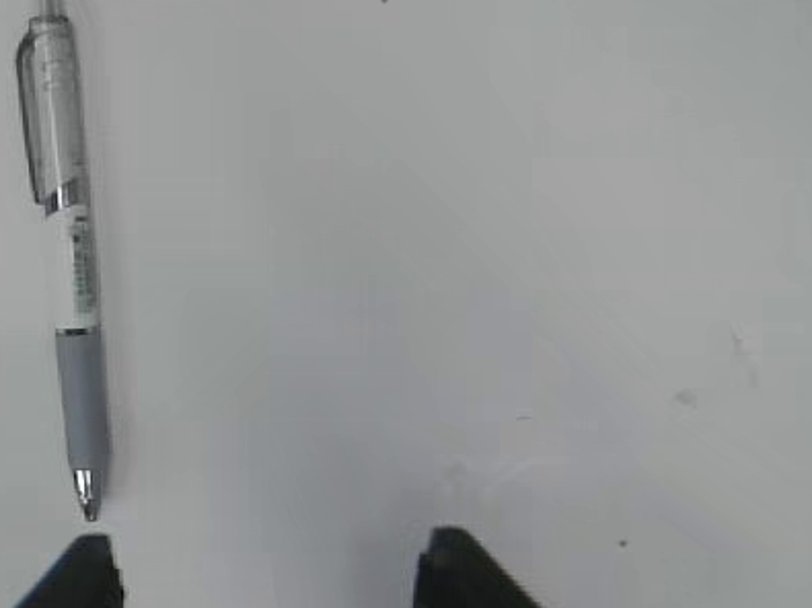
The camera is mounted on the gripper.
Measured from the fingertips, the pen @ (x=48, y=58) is 18.9 cm away.
